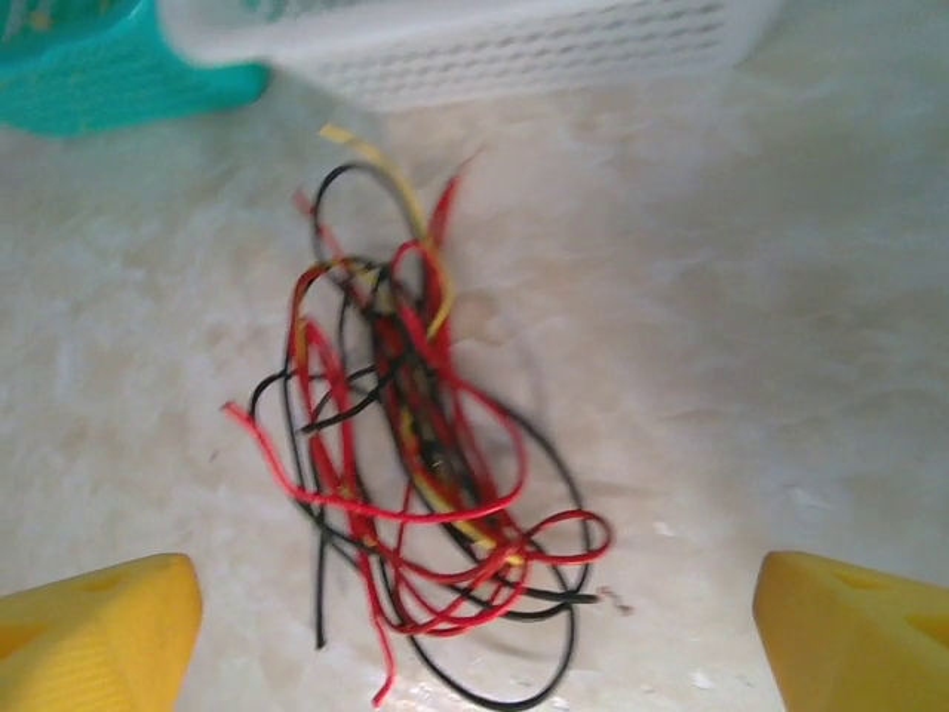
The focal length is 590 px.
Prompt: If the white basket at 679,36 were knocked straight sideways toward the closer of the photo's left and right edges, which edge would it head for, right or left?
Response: right

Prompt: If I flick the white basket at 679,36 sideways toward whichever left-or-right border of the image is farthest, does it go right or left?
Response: left

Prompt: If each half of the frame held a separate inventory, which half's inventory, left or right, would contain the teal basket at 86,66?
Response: left

